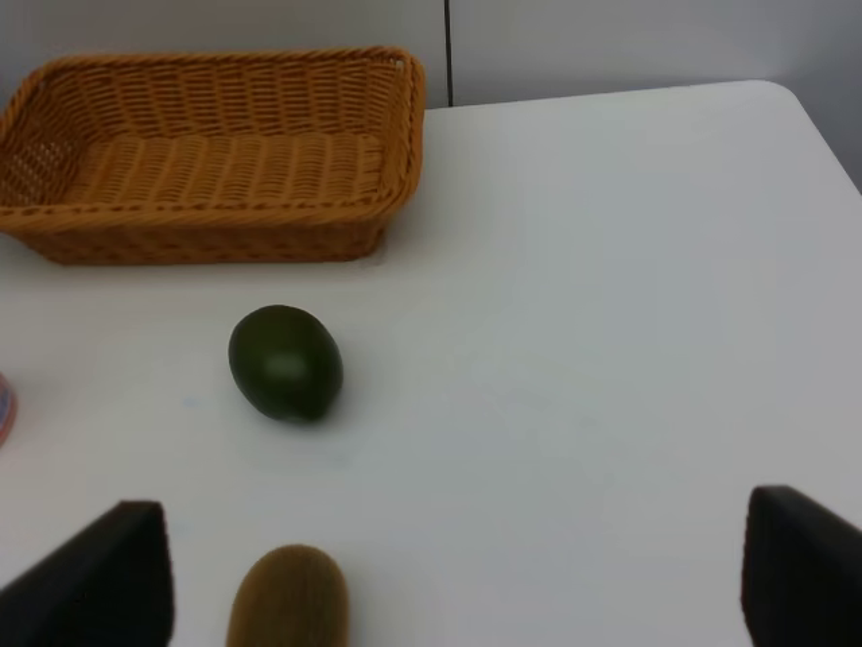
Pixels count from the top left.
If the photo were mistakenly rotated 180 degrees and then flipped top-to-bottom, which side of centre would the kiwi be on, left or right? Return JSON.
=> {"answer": "right"}
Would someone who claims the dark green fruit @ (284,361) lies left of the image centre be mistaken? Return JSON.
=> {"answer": "no"}
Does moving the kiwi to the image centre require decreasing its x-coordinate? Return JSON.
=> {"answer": "no"}
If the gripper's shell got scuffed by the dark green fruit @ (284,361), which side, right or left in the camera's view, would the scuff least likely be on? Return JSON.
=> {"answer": "right"}
